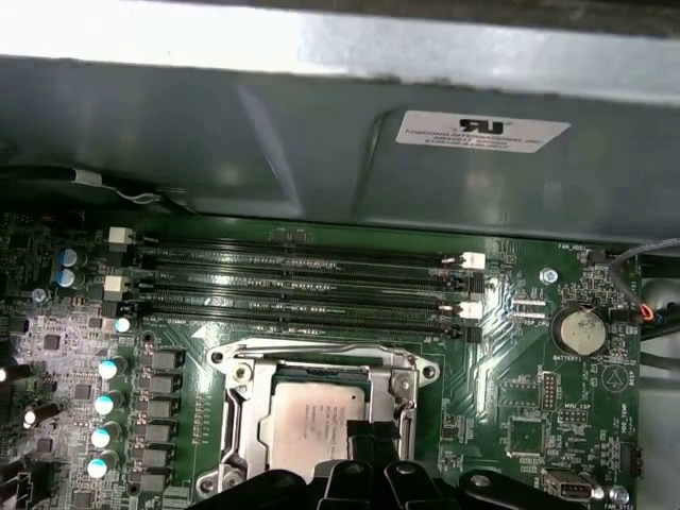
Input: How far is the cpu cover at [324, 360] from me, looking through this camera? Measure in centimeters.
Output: 18.4
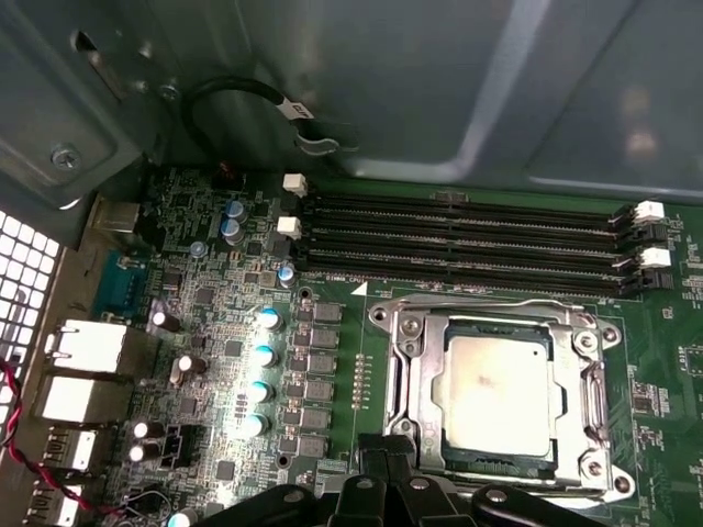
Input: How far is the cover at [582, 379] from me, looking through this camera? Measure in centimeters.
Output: 16.6
